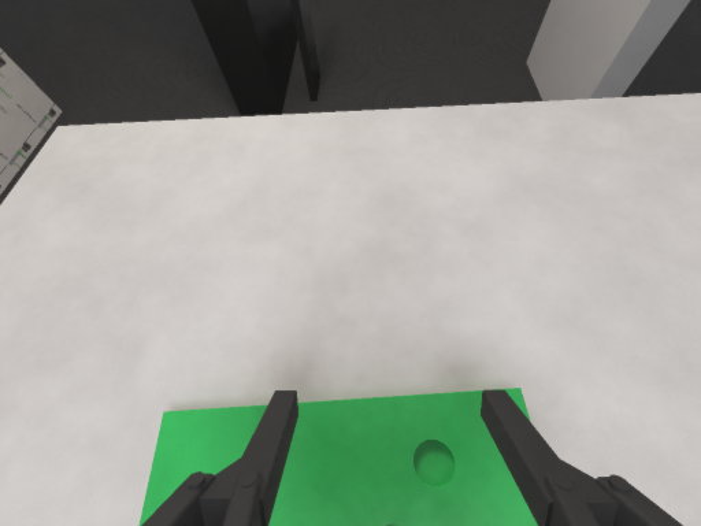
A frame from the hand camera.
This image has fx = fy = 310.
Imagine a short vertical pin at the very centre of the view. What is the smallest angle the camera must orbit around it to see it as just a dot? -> 29 deg
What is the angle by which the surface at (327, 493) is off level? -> 0 deg
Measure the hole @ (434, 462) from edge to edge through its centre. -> 0.021 metres
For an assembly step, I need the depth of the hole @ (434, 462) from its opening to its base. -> 0.005 metres
